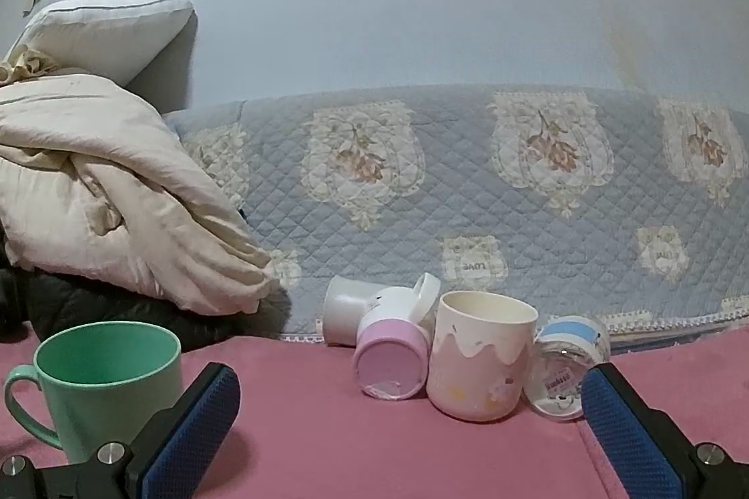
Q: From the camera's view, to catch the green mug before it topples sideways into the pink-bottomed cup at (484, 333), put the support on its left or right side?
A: right
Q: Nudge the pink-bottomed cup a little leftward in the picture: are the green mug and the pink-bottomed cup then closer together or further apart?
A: closer together
